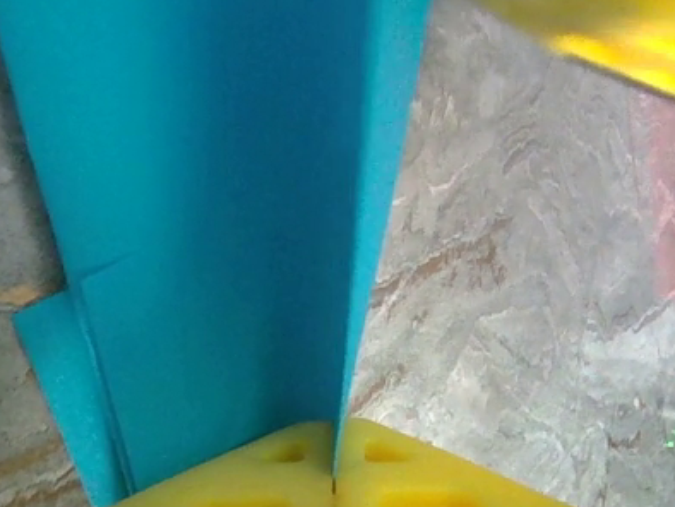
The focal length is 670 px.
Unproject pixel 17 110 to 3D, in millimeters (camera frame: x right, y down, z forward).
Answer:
(-31, -14, 63)

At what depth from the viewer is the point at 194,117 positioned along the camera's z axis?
7.3 centimetres

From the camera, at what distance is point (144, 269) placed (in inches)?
2.84

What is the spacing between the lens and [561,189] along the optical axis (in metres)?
0.166

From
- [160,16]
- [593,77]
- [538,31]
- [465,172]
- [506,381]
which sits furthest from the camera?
[593,77]

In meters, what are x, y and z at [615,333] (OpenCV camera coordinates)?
(0.084, 0.024, 0.208)

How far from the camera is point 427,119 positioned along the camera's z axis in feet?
0.388

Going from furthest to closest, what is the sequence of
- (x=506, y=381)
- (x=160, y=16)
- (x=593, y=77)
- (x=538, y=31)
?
(x=593, y=77) > (x=506, y=381) > (x=538, y=31) > (x=160, y=16)

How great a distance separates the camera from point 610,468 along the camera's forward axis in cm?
21.5

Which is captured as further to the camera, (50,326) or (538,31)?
(538,31)

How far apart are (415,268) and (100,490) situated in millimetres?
65

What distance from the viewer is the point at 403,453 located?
3.17 inches

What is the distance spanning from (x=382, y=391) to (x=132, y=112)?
6.8cm

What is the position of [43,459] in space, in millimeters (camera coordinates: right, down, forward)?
(-30, 21, 70)

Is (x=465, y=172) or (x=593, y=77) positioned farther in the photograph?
(x=593, y=77)

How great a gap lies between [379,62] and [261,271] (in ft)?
0.104

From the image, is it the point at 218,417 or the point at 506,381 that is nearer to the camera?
the point at 218,417

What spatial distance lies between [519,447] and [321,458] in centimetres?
9.6

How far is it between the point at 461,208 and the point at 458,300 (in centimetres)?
1.8

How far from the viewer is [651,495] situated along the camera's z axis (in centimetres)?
25.7

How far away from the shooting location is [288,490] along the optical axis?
2.84 inches

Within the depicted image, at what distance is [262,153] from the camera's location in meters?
0.081

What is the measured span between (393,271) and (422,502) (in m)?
0.048
